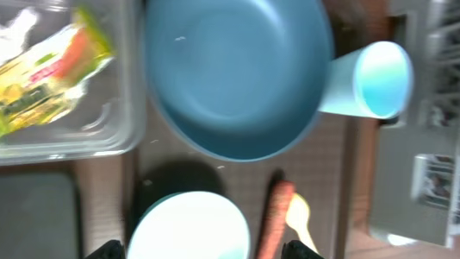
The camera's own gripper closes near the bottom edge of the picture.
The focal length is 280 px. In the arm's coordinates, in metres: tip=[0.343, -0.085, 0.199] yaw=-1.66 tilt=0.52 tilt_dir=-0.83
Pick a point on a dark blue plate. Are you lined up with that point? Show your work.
Dark blue plate: at (239, 52)
Where the gripper would land: (129, 172)
Error right in the picture ≈ 0.121 m
Error up in the picture ≈ 0.131 m
Picture right, in the arm's axes = (cos(yaw), sin(yaw)) = (cos(-1.66), sin(-1.66)) = (-0.089, -0.996)
Picture up, in the arm's axes = (-sin(yaw), cos(yaw)) = (0.996, -0.089)
Move = error right · picture right + error up · picture up = 0.121 · (-0.089, -0.996) + 0.131 · (0.996, -0.089) = (0.120, -0.132) m
Target = tip + move = (0.343, -0.085) + (0.120, -0.132) = (0.463, -0.217) m
Distance to move = √(0.120² + (-0.132)²) = 0.178 m
Lined up (within 0.02 m)? 0.178 ≥ 0.02, so no
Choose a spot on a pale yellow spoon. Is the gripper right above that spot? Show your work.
Pale yellow spoon: at (299, 207)
Where the gripper would land: (129, 172)
Error right in the picture ≈ 0.208 m
Error up in the picture ≈ -0.052 m
Picture right, in the arm's axes = (cos(yaw), sin(yaw)) = (cos(-1.66), sin(-1.66)) = (-0.089, -0.996)
Picture up, in the arm's axes = (-sin(yaw), cos(yaw)) = (0.996, -0.089)
Move = error right · picture right + error up · picture up = 0.208 · (-0.089, -0.996) + (-0.052) · (0.996, -0.089) = (-0.070, -0.203) m
Target = tip + move = (0.343, -0.085) + (-0.070, -0.203) = (0.273, -0.288) m
Distance to move = √((-0.070)² + (-0.203)²) = 0.215 m
Lined up (within 0.02 m)? 0.215 ≥ 0.02, so no
